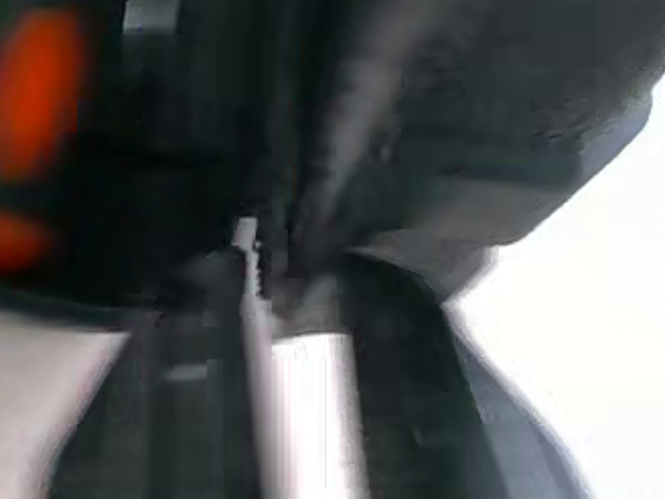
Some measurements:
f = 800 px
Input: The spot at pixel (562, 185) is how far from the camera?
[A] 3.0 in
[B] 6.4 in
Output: A
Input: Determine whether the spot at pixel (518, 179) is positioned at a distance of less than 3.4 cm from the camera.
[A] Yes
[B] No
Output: B
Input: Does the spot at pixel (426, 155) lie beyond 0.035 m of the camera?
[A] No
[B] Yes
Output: B
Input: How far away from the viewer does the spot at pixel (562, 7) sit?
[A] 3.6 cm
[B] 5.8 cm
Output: B
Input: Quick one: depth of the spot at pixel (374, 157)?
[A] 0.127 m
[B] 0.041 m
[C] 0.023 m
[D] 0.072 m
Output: D
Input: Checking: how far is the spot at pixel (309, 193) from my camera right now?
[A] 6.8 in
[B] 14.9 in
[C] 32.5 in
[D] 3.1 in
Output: D
